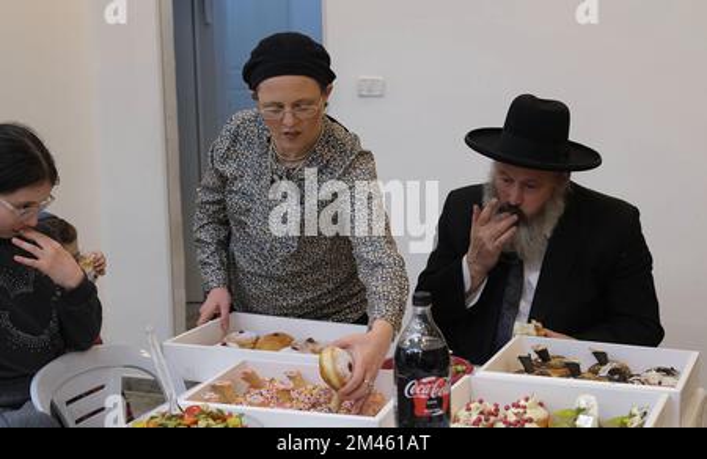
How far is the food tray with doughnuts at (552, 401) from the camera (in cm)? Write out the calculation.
Edge pixels: (452, 392), (671, 406)
True size ≈ 39.2 cm
Size in the image = √((671 − 452)² + (406 − 392)²) = 219 px
Focal length ≈ 870 px
Distance from the camera = focal length × true size / size in the image = 870 × 39.2 / 219 = 155.7 cm
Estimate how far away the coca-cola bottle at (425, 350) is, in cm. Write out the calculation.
Edge pixels: (422, 291), (422, 427)
True size ≈ 22.2 cm
Size in the image = 427 − 291 = 136 px
Distance from the camera = focal length × true size / size in the image = 870 × 22.2 / 136 = 142.0 cm
